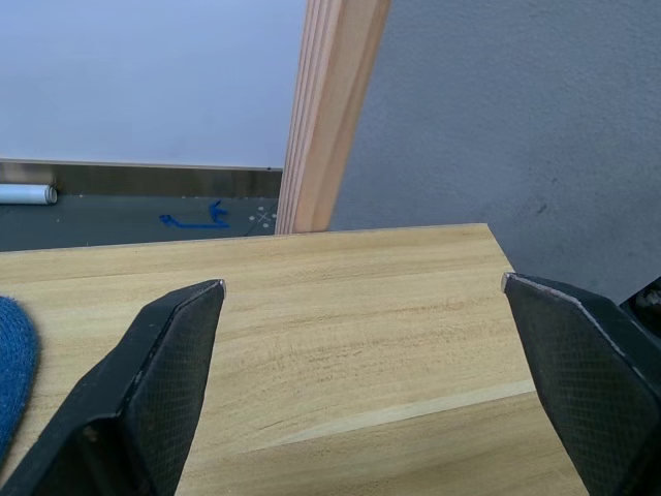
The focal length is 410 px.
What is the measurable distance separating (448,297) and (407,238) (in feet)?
0.133

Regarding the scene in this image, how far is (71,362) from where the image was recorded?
15.2cm

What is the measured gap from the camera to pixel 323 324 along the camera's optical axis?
182mm

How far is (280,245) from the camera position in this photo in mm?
206

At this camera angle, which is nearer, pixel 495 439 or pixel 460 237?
pixel 495 439

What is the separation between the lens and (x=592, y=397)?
71 mm

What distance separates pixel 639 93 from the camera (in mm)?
443

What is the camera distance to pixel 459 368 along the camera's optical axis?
0.593ft

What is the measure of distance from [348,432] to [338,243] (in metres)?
0.094

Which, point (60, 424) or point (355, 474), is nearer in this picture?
point (60, 424)

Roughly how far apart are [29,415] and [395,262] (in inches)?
6.48

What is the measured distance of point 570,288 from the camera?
0.085 m

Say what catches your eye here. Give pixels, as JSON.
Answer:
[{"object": "blue sock", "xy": [13, 362]}]

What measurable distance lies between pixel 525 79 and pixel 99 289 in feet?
1.379

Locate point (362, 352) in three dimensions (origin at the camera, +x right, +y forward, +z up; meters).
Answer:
(0.014, 0.176, -0.047)

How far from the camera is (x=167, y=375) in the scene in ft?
0.233

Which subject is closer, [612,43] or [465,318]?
[465,318]

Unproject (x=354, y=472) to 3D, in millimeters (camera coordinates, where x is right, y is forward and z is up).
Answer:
(9, 147, -83)
